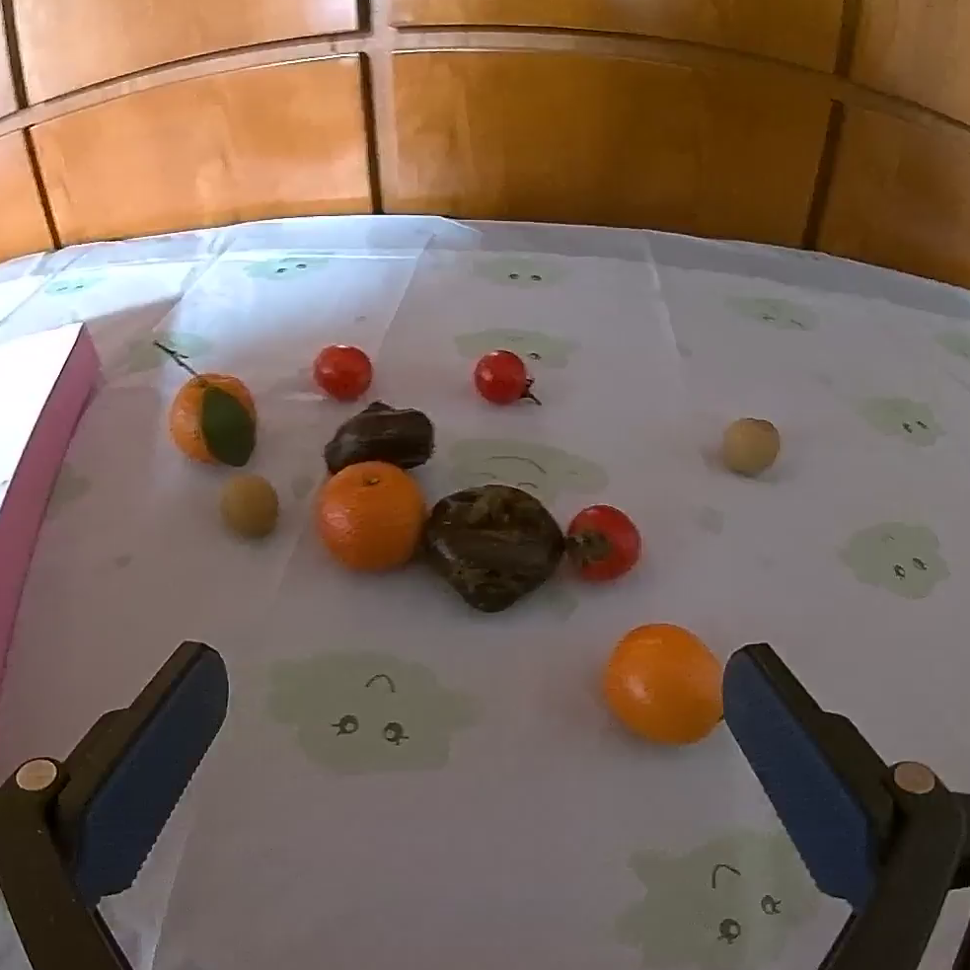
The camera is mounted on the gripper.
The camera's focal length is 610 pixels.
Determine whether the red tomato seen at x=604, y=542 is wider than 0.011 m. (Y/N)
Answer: Y
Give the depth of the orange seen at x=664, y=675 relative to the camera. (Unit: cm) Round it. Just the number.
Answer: 16
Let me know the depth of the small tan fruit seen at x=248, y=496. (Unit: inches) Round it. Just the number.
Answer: 9
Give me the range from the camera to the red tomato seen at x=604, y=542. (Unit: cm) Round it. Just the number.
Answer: 21
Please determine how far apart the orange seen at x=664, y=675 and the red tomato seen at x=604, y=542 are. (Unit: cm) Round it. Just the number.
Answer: 6
